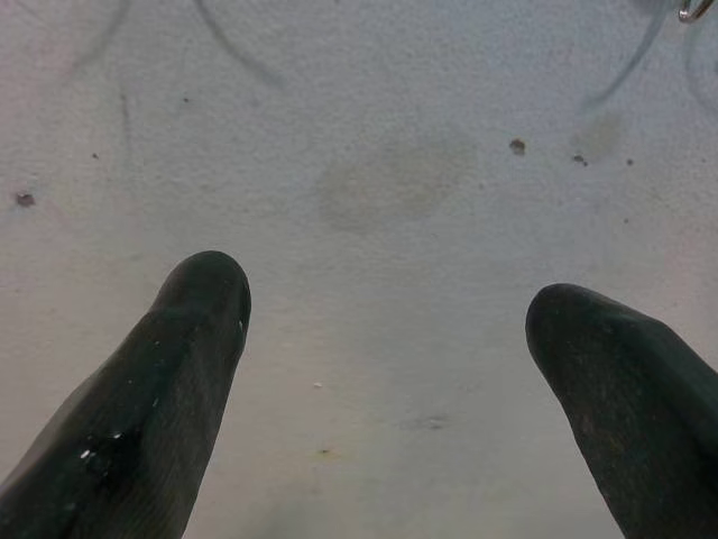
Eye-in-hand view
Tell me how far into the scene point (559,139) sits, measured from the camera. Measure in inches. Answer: About 9 inches
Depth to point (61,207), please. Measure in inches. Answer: About 8 inches
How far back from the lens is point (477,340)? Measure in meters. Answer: About 0.28 meters
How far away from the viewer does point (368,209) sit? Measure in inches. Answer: About 9 inches
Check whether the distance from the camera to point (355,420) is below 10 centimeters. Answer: No
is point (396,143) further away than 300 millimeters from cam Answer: No
